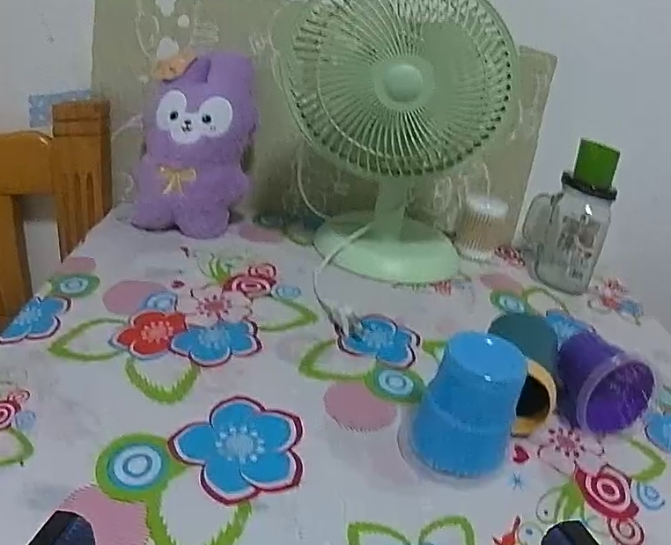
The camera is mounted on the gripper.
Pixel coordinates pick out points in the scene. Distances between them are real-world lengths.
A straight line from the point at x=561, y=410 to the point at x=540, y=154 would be forty-two centimetres long.
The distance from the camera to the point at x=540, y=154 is seventy-one centimetres.
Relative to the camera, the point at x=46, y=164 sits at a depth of sixty-three centimetres.
